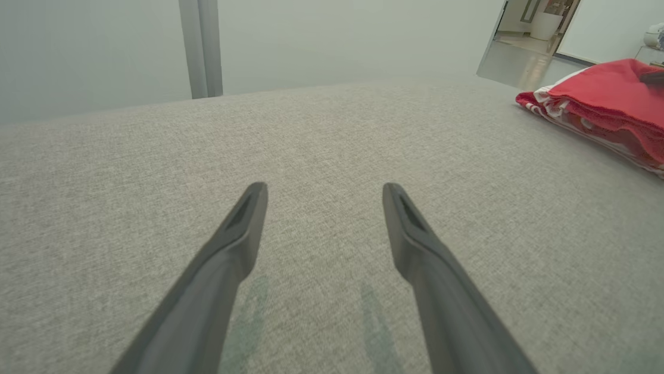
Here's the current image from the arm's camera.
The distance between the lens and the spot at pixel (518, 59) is 290.7 cm.
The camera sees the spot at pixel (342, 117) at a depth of 28.0 cm.
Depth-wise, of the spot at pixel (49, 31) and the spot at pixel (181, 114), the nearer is the spot at pixel (181, 114).
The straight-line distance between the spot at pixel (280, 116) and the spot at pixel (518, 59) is 347.8 cm.
